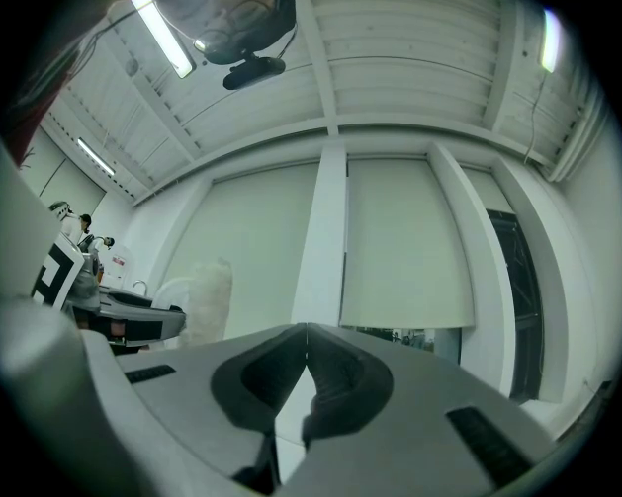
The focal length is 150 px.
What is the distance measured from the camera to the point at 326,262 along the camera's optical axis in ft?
2.35

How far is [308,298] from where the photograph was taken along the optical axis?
653 millimetres

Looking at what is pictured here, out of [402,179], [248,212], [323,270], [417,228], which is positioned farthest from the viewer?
[248,212]

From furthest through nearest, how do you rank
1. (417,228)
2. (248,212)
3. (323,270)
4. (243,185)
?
(243,185) → (248,212) → (417,228) → (323,270)

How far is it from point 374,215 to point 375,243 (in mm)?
218

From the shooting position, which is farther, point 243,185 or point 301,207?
point 243,185

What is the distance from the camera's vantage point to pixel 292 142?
4.491 feet

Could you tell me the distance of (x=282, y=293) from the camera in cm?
86.9

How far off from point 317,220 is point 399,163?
1047mm

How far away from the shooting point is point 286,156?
4.673 feet

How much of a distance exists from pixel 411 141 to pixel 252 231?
65.05 inches

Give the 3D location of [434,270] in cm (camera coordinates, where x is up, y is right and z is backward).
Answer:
(-12.3, 69.9, -69.7)

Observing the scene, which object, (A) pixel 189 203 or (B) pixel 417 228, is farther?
(A) pixel 189 203

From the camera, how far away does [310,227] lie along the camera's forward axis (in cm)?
83.0

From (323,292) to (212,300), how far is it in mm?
546

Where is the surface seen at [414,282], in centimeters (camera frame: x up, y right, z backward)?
(-18.3, 56.3, -70.3)

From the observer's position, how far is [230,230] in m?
1.23

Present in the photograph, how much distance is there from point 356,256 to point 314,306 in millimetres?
398

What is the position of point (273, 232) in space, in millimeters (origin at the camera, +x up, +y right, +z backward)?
(120, -284, -1101)

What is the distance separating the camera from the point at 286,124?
4.301 ft

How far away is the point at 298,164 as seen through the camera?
1447 millimetres

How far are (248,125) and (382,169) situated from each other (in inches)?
60.05
